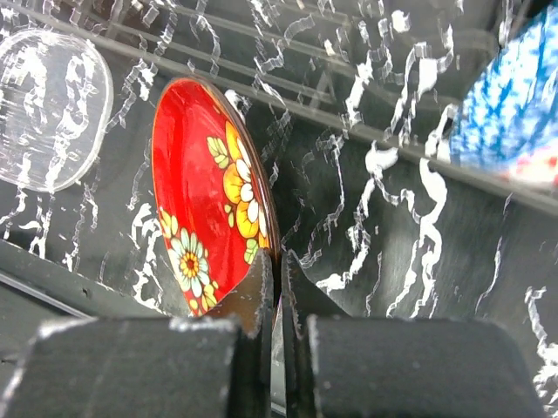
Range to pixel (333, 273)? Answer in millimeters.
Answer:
Estimated at 268 mm.
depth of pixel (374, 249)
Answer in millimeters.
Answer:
262 mm.
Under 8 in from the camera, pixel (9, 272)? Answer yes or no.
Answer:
No.
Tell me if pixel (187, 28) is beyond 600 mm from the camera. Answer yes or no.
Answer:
No.
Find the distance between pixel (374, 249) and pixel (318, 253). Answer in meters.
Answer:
Best guess: 0.043 m.
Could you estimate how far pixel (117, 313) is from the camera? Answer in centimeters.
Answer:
I'd say 30.7 cm.
